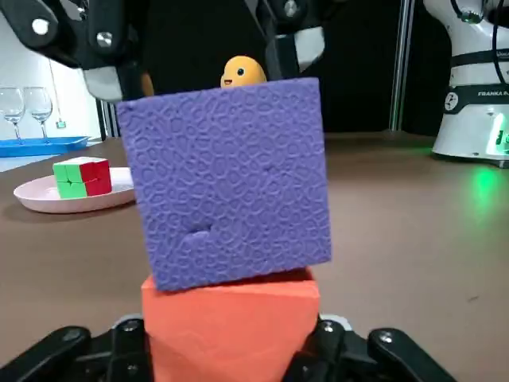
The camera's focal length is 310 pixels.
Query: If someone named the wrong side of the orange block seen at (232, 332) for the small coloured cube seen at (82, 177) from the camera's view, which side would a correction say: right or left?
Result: left
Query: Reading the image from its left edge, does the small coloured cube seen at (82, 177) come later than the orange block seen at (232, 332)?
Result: no
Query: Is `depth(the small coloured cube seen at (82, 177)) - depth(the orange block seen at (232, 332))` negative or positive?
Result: positive
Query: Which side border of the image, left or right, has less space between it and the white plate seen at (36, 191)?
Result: left
